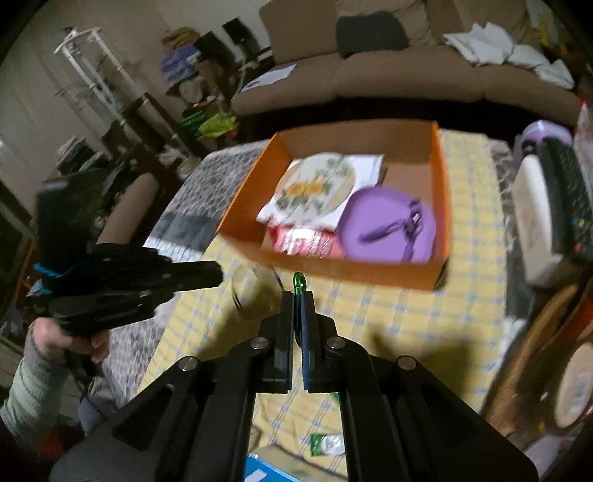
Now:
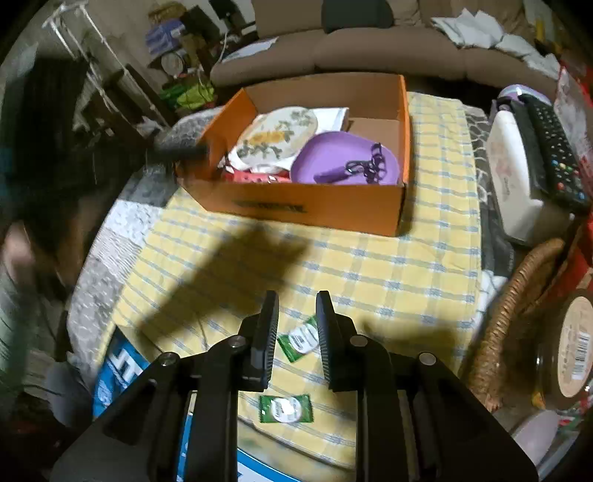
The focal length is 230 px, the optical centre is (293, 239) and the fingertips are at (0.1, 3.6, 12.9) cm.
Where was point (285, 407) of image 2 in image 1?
[334, 442]
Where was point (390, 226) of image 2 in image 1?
[429, 285]
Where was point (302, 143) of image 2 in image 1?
[343, 198]
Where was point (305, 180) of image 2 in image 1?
[349, 240]
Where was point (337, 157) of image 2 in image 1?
[377, 215]
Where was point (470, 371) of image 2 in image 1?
[490, 406]
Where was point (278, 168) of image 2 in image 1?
[322, 226]
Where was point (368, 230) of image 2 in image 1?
[409, 286]
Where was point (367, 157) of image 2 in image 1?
[405, 215]
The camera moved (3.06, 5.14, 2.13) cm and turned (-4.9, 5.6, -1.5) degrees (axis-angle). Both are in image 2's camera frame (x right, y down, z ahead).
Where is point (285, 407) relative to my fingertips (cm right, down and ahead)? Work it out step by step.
In image 1: (334, 442)
Lens distortion: too large to triangulate
Depth: about 19.0 cm
Right of the camera: about -0.9 cm
Down from the camera: about 17.2 cm
Offset = (right, down, depth) - fingertips = (-0.9, 17.2, 19.0) - (0.1, 3.6, 12.9) = (-1.0, 13.6, 6.1) cm
Between the fingers? no
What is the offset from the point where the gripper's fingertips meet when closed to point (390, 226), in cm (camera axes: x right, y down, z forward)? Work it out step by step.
In image 1: (429, 285)
Lens distortion: too large to triangulate
Depth: about 22.9 cm
Right of the camera: about 10.3 cm
Down from the camera: about -1.4 cm
Offset = (right, down, depth) - fingertips = (10.3, -1.4, 22.9) - (0.1, 3.6, 12.9) = (10.2, -5.0, 10.0) cm
Between the fingers? no
